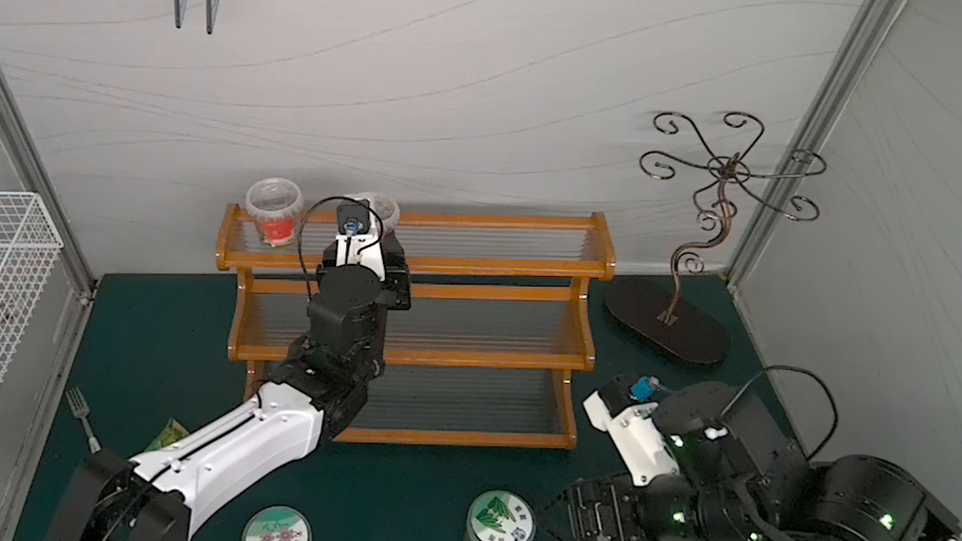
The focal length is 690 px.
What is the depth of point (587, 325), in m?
0.948
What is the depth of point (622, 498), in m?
0.560
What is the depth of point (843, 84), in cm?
96.5
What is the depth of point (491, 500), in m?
0.867
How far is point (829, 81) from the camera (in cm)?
98.4
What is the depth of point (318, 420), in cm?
62.7
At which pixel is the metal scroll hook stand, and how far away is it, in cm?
(715, 203), 86.2 cm
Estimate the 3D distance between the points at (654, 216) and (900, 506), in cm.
83.3
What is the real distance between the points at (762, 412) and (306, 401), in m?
0.368
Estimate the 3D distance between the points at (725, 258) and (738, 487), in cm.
91.6
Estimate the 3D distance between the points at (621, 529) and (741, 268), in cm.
87.0
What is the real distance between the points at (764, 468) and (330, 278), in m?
0.386
